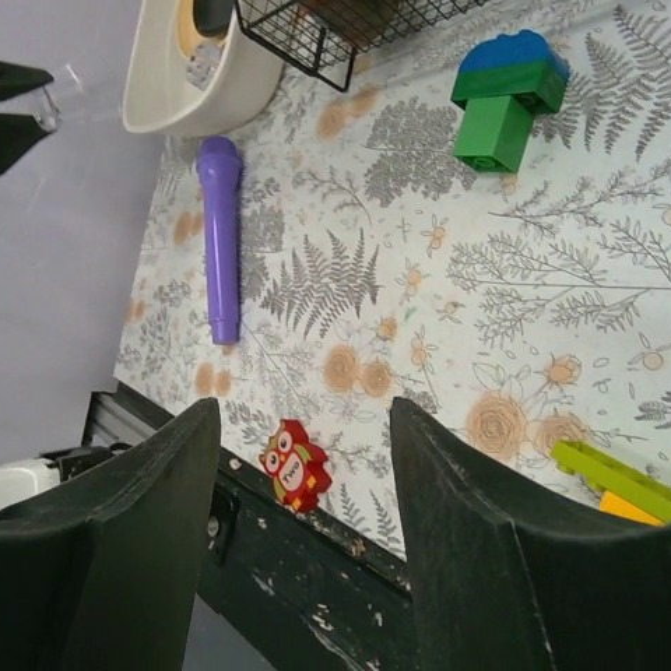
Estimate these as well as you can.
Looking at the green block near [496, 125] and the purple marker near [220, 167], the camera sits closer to the green block.
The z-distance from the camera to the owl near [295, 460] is 45.1 centimeters.
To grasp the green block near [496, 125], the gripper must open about 4.3 centimeters.
